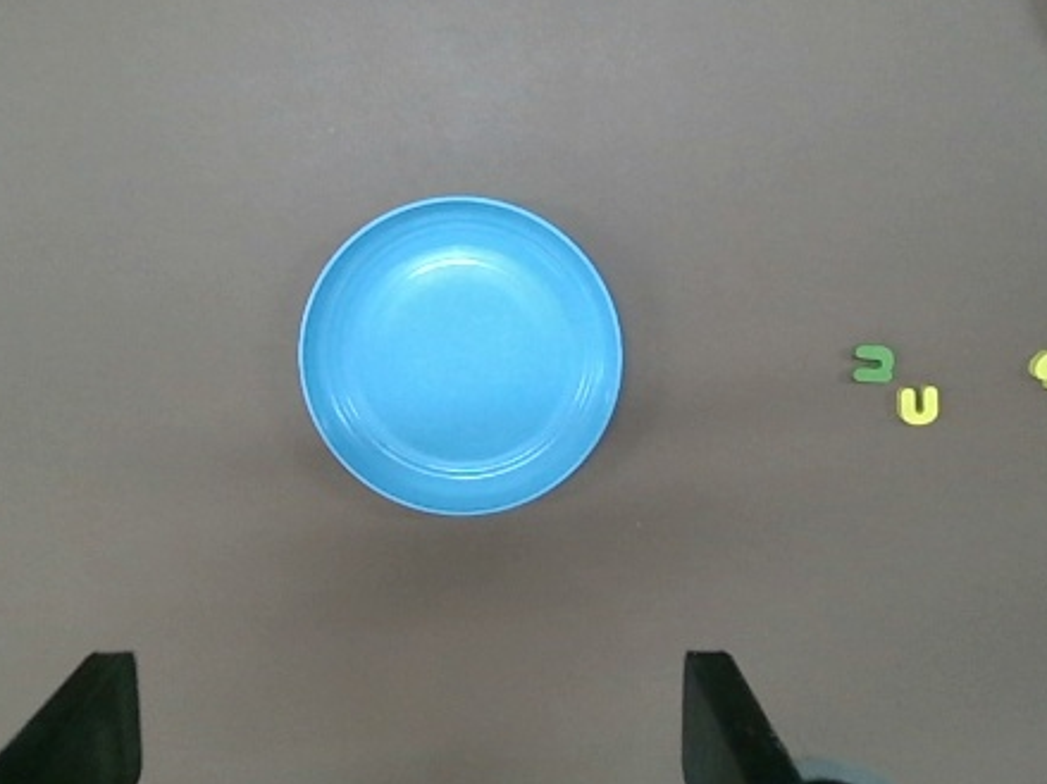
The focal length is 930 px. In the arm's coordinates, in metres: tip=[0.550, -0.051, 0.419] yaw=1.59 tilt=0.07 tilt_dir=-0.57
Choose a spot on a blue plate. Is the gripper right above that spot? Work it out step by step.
Blue plate: at (463, 356)
Going straight down, the gripper lands at: (482, 324)
Gap right in the picture ≈ -0.011 m
Gap up in the picture ≈ -0.021 m
Picture right, in the arm's axes = (cos(yaw), sin(yaw)) = (cos(1.59), sin(1.59)) = (-0.019, 1.000)
Picture up, in the arm's axes = (-sin(yaw), cos(yaw)) = (-1.000, -0.019)
Move = gap right * picture right + gap up * picture up = -0.011 * (-0.019, 1.000) + (-0.021) * (-1.000, -0.019) = (0.021, -0.011) m
New position = tip + move = (0.550, -0.051) + (0.021, -0.011) = (0.571, -0.062) m
Length of the move = sqrt(0.021^2 + (-0.011)^2) = 0.024 m
Lined up (within 0.02 m)? 0.024 >= 0.02, so no
